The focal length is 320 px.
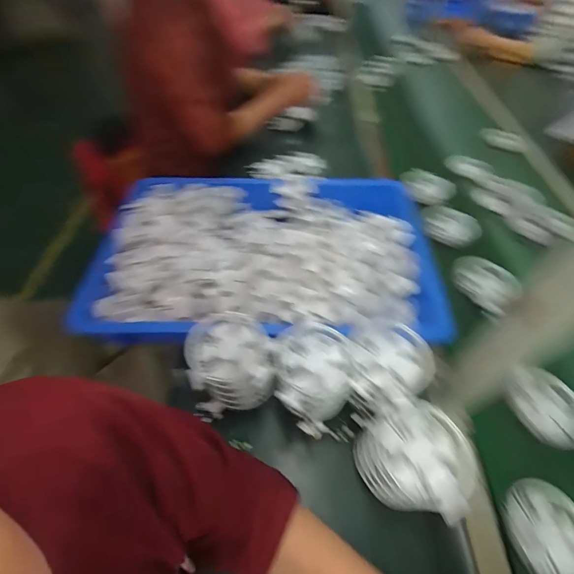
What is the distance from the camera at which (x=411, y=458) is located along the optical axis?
330 millimetres

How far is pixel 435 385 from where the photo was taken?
1.533 feet

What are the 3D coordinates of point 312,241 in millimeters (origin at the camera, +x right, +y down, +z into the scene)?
(45, -78, 551)

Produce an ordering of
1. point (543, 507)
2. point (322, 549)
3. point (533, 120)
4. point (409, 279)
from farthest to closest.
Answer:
point (533, 120) → point (409, 279) → point (543, 507) → point (322, 549)

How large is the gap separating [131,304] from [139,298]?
0.64 inches

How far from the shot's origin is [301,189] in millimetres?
679

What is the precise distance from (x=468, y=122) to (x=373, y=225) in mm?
1541

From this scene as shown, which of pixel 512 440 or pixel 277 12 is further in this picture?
pixel 277 12

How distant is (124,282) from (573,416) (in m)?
0.696

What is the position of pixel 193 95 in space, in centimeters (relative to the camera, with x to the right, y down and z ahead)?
(-26.2, -53.4, 88.9)

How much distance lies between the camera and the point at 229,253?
0.554m

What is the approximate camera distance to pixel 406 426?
1.128 feet

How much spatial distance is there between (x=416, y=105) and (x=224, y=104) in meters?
1.052

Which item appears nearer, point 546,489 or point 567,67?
point 546,489

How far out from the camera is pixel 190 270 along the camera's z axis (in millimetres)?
517

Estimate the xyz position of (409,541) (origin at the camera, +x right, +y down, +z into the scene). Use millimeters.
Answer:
(172, 356, 445)

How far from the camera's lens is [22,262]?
1525 millimetres

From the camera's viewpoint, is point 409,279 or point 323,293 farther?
point 409,279

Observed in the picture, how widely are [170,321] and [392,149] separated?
172.6 cm

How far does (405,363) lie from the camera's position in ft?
1.316

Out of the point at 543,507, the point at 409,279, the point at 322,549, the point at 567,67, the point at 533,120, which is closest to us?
the point at 322,549

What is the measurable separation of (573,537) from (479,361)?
22.0cm

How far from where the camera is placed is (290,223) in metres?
0.677
